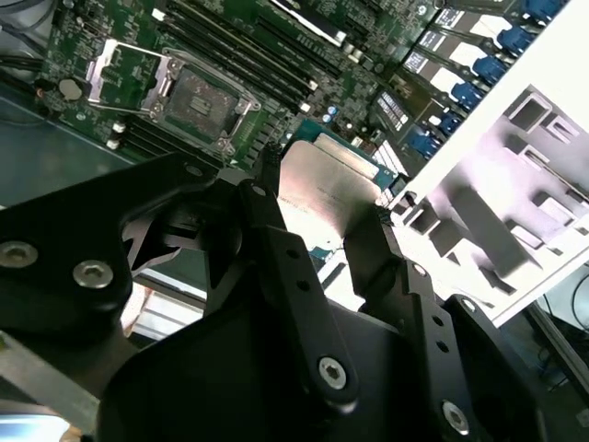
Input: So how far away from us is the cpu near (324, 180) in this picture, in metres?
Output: It's 0.142 metres away.
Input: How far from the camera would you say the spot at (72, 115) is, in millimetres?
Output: Roughly 366 millimetres from the viewpoint.
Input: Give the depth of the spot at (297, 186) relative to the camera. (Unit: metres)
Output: About 0.144 metres.
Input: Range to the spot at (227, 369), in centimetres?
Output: I'd say 6.3 centimetres.
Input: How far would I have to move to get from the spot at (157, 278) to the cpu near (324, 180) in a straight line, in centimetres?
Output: Around 19.6 centimetres.
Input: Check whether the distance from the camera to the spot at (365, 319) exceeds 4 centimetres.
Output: yes
